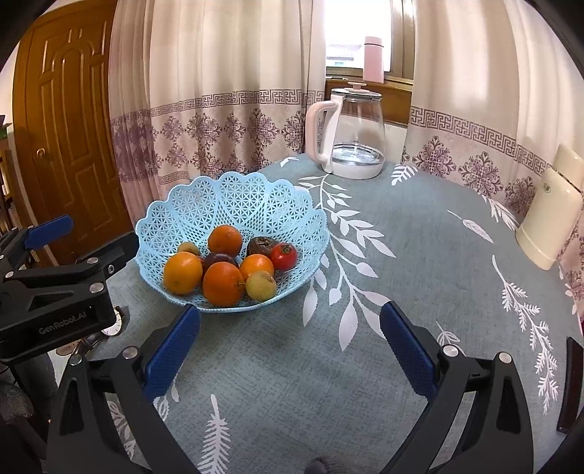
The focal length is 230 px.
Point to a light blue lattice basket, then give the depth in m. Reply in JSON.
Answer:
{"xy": [256, 197], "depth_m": 0.313}

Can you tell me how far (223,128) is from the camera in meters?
0.75

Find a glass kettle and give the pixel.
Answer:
(352, 135)

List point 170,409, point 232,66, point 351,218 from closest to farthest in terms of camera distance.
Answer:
point 170,409, point 351,218, point 232,66

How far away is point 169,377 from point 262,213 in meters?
0.26

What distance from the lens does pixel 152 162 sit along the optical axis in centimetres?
116.7

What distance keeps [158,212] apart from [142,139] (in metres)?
1.25

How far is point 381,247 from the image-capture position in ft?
0.92

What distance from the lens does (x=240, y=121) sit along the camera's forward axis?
2.257ft

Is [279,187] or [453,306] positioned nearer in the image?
[453,306]

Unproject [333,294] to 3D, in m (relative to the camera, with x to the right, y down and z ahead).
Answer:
(0.044, 0.056, 0.225)

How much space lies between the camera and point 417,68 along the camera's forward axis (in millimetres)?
359

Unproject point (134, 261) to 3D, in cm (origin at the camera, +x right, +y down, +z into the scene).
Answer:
(-20.8, 2.8, 24.6)

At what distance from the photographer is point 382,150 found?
0.46m

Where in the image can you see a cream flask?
(551,219)

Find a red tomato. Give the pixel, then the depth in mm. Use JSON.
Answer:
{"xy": [284, 256], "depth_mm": 225}

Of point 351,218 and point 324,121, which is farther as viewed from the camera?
point 324,121

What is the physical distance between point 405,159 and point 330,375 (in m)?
0.57

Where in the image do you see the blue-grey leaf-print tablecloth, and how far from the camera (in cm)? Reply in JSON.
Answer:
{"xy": [402, 263], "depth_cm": 25.7}

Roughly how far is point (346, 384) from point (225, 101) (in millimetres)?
876

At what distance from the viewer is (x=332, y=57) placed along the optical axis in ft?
2.05

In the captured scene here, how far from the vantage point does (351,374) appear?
0.16m
